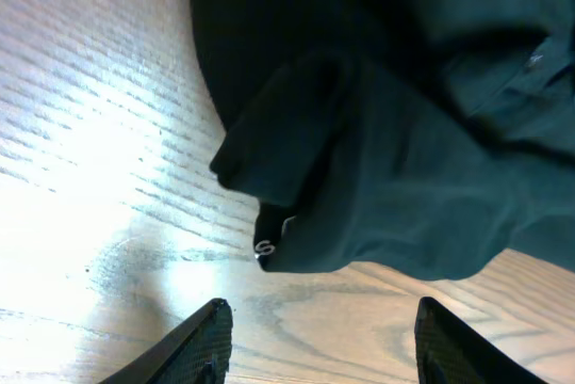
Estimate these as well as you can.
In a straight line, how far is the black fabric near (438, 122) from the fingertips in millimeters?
The separation between the fingertips and the black fabric near (438, 122) measures 105 millimeters.
